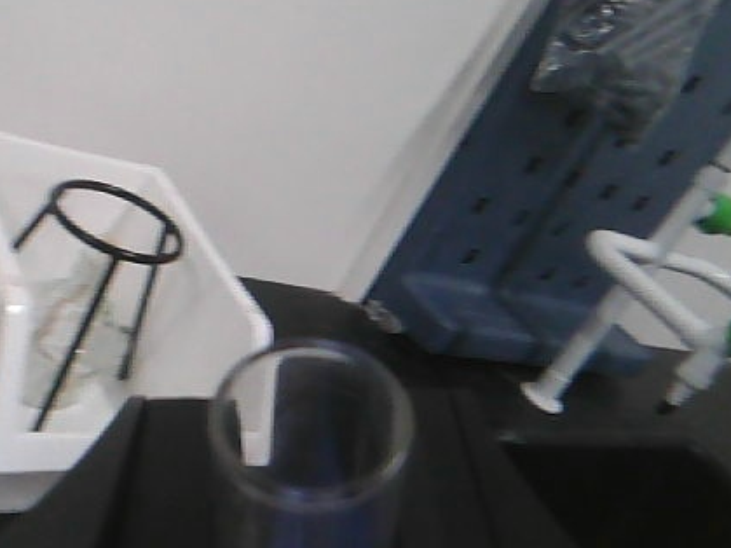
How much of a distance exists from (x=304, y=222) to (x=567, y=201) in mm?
307

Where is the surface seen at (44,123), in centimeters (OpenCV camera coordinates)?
(-23.1, -10.8, 59.6)

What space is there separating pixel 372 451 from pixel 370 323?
2.477ft

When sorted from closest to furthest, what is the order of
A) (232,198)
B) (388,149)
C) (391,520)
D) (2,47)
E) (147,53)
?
1. (391,520)
2. (2,47)
3. (147,53)
4. (232,198)
5. (388,149)

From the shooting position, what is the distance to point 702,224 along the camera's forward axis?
835 millimetres

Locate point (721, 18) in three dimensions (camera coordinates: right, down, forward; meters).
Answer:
(0.353, -0.256, 0.876)

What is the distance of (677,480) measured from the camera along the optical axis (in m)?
1.019

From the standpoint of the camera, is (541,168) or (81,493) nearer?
(81,493)

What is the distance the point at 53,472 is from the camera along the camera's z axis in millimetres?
410

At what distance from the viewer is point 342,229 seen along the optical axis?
0.824 metres

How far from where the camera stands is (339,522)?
83mm

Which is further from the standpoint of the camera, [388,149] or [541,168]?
[541,168]

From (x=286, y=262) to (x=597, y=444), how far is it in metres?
0.363

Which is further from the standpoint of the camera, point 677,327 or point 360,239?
point 360,239

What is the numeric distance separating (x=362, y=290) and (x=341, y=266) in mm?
34

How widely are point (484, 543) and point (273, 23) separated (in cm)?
60.9

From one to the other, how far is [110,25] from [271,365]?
53.8 centimetres

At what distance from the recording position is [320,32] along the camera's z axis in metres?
0.674

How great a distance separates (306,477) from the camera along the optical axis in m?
0.086

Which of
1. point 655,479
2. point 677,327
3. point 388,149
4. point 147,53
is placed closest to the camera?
point 147,53

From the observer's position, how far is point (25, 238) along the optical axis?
462mm

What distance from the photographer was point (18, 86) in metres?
0.569

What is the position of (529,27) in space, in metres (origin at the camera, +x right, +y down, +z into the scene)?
(0.143, -0.217, 0.756)
